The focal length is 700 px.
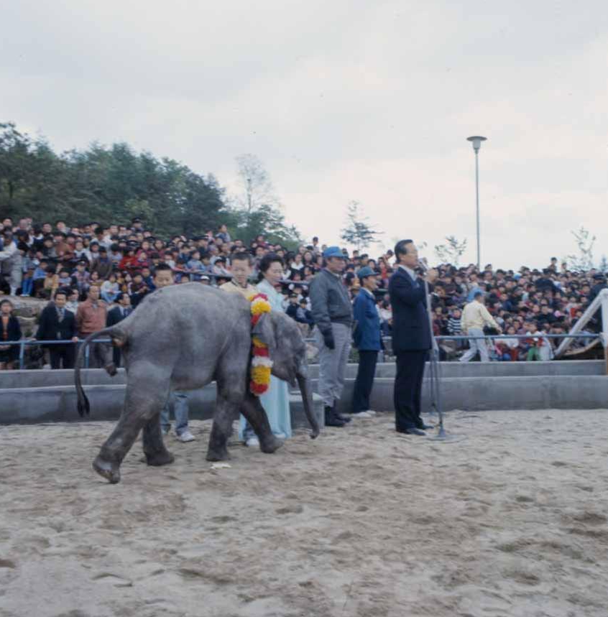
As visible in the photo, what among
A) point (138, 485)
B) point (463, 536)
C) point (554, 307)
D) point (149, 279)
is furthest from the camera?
point (554, 307)

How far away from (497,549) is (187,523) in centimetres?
182

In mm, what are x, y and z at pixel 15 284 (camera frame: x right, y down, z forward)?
(-6181, -514, 15213)

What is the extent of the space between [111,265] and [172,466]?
32.2 ft

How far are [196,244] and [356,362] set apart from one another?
246 inches

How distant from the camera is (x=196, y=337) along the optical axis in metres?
5.67

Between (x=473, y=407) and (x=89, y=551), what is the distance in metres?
6.24

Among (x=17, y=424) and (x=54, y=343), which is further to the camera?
(x=54, y=343)

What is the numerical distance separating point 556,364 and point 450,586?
8.61 meters

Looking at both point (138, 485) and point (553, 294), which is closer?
point (138, 485)

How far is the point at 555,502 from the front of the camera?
456 centimetres

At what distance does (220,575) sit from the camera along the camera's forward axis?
3.42m

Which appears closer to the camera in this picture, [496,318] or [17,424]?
[17,424]

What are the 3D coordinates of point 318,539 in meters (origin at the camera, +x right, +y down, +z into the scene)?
(0.08, 1.29, 3.93)

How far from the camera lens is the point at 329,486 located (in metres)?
5.09

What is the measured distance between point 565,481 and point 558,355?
8583 millimetres

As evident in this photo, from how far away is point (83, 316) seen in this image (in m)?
11.6

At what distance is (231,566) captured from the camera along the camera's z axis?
3547 millimetres

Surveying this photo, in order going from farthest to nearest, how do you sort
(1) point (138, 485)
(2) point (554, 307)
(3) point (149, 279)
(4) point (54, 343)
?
(2) point (554, 307), (3) point (149, 279), (4) point (54, 343), (1) point (138, 485)

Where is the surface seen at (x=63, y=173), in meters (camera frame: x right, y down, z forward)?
(-11.42, -6.43, 33.51)

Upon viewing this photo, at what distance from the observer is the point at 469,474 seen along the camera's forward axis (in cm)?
540

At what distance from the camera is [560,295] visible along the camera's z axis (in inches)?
695

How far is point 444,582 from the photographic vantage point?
333 cm
